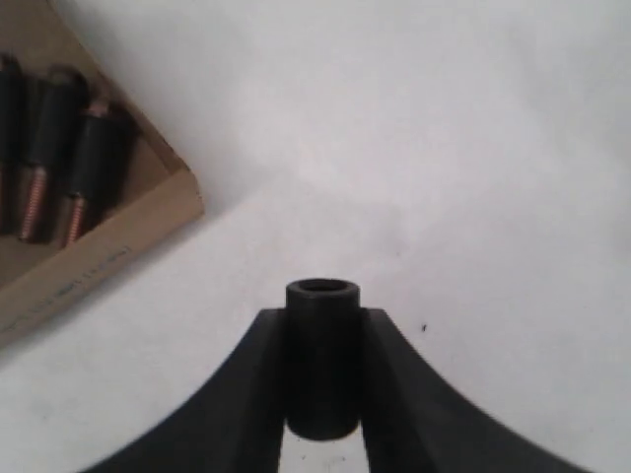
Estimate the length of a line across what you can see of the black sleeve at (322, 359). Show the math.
Real size ≈ 3.6 cm
Endpoints: (319, 441), (326, 279)
Size in the image = √((326 - 319)² + (441 - 279)²) = 162 px
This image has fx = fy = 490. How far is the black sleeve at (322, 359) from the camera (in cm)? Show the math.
Distance = focal length · real size / size in the image = 490 · 3.6 / 162 = 10.9 cm
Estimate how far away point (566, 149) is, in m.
0.27
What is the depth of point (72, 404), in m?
0.20
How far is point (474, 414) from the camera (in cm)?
7.3
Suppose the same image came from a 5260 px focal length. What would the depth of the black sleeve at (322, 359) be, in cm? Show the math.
Distance = focal length · real size / size in the image = 5260 · 3.6 / 162 = 116.9 cm
